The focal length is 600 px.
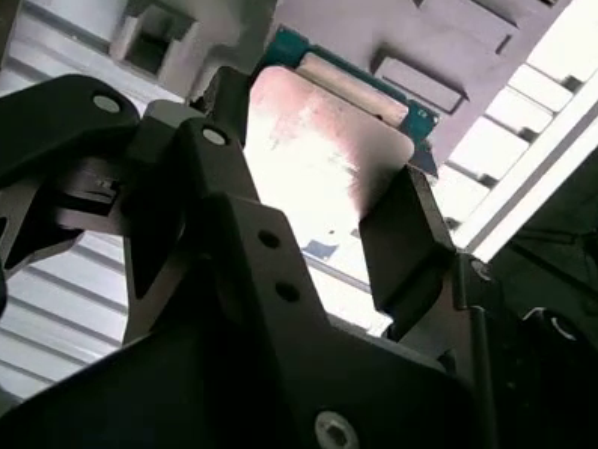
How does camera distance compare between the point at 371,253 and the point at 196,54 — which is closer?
the point at 371,253

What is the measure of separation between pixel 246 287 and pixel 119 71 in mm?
317

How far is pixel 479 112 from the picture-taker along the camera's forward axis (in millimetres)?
364

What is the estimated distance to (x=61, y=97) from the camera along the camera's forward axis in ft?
0.331

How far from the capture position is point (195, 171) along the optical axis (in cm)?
10.1

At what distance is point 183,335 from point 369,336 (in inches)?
1.19

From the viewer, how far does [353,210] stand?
0.161 metres

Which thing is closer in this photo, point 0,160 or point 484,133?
point 0,160

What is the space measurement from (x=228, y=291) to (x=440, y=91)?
0.957 ft

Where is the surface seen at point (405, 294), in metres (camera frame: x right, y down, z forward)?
(0.024, 0.016, 0.137)

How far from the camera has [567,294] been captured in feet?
4.975

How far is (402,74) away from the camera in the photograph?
0.340 m

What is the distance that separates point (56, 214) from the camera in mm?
104

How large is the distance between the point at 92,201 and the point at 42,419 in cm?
5.4

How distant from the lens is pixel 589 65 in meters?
0.352

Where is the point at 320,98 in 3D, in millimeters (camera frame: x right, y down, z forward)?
(5, -30, 140)

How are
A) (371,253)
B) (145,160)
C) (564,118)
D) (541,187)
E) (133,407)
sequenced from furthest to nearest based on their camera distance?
(541,187), (564,118), (371,253), (145,160), (133,407)

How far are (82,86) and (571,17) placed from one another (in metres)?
0.315

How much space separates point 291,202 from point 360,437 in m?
0.095

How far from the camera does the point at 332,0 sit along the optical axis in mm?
328

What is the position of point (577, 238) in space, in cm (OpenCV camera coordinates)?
(62.9, 3.1, 137.6)

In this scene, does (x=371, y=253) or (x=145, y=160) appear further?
(x=371, y=253)

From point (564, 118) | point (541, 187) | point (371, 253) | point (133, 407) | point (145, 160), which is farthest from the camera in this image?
point (541, 187)
